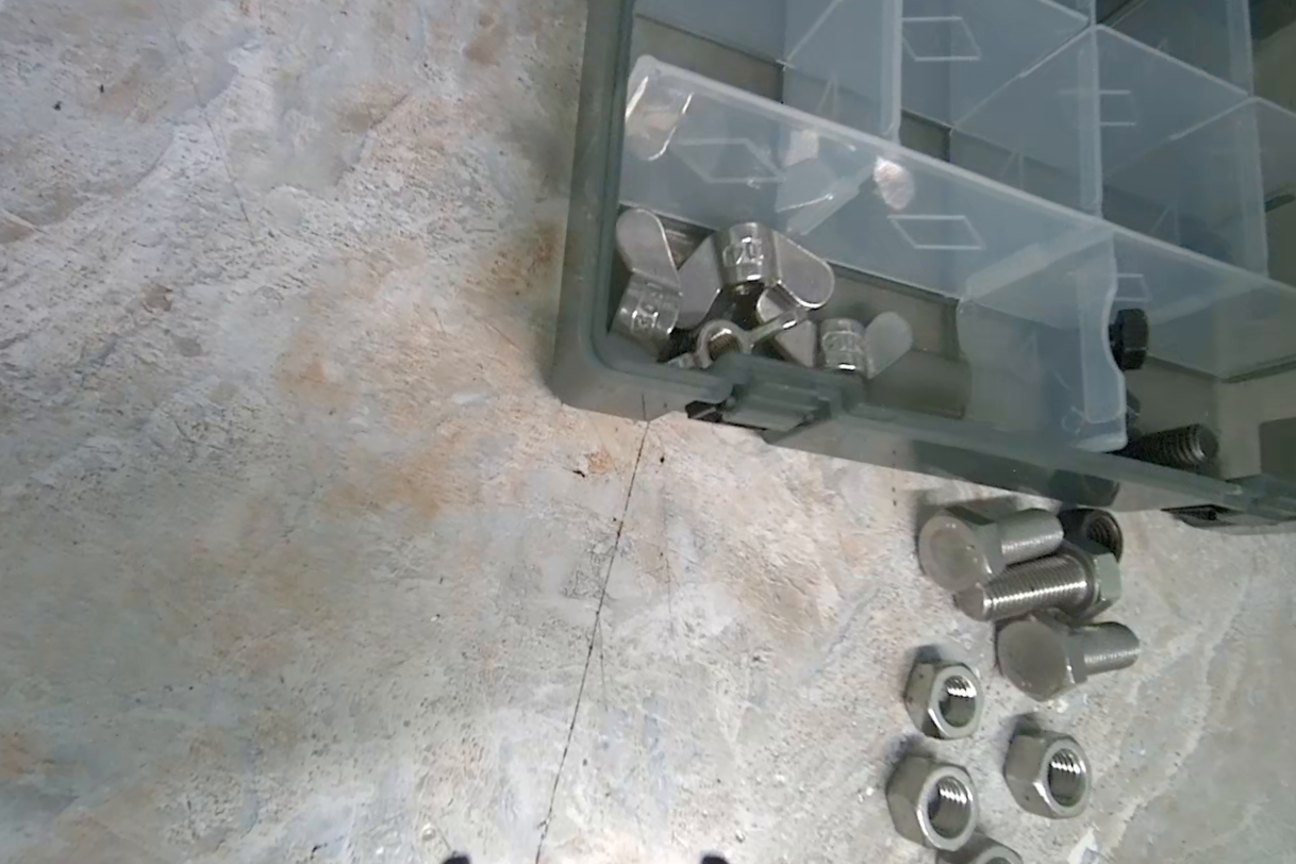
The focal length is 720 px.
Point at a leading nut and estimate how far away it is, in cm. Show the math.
Position in the image: (1049, 775)
Opposite edges: (1005, 766), (1091, 783)
Span in pixels = sqrt((1091 - 1005)^2 + (783 - 766)^2) = 88 px
Real span ≈ 2.9 cm
Depth = focal length * real span / span in pixels = 720 * 2.9 / 88 = 23.7 cm
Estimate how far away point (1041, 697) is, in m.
0.238
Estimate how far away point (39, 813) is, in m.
0.158
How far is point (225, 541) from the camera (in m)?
0.177
